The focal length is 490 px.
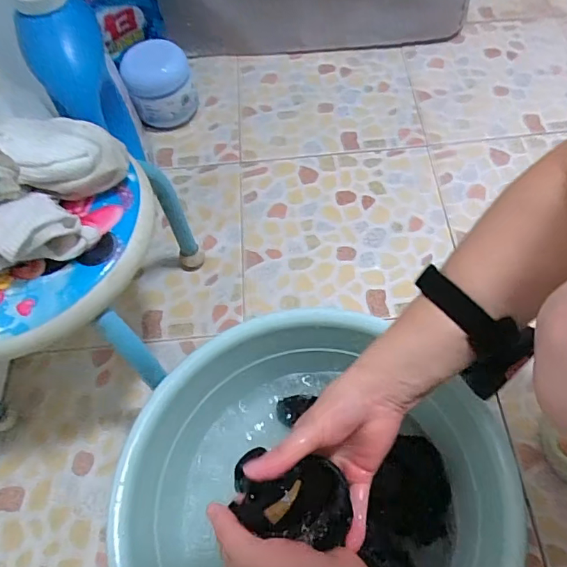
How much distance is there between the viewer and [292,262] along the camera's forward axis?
70.6 cm

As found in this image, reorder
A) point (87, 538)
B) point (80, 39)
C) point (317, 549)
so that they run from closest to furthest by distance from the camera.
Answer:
point (317, 549) < point (87, 538) < point (80, 39)

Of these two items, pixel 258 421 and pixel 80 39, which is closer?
pixel 258 421

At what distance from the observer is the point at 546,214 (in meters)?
0.320

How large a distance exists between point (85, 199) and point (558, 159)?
1.250ft

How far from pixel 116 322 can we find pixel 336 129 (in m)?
0.551

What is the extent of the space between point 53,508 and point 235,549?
0.335m

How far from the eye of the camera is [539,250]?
0.327 meters

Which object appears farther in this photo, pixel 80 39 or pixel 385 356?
pixel 80 39

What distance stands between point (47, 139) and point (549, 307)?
1.341ft

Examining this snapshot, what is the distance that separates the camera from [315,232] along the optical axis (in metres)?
0.729

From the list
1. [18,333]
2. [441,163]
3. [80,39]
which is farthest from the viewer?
[441,163]

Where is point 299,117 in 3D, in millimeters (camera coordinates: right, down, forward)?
(29, -293, 872)

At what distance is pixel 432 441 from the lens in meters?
0.507

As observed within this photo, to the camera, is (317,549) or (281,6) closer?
(317,549)

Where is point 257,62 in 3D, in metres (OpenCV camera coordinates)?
(-0.048, -0.421, 0.951)

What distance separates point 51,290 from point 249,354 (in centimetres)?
20.4

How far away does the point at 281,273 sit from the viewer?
69.8cm

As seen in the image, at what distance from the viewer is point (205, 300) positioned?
26.82 inches

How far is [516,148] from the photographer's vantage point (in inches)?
30.56

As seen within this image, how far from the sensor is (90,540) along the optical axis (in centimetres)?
54.0

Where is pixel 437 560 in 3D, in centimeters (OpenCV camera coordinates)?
(15.1, 27.3, 46.4)

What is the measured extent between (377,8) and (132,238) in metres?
0.712
